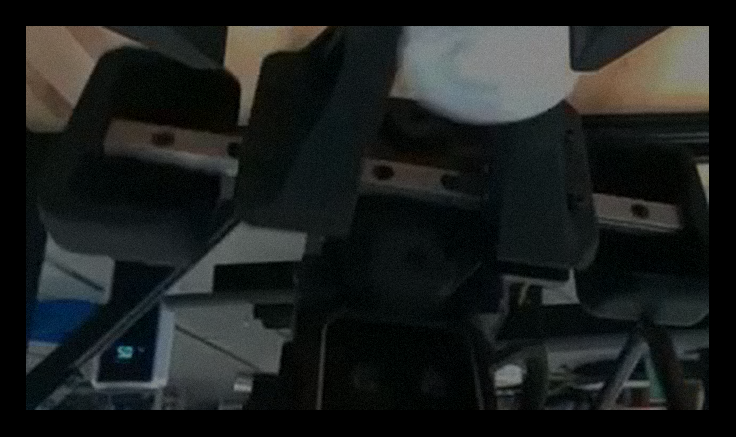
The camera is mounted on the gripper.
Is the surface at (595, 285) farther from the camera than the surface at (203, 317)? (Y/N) N.
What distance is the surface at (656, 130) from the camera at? 562 millimeters.
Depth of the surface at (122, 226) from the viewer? 177 millimeters.
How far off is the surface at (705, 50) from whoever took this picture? 467 millimeters.
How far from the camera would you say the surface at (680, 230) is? 203 millimeters.
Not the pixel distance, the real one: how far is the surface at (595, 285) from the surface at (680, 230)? 34 millimeters.
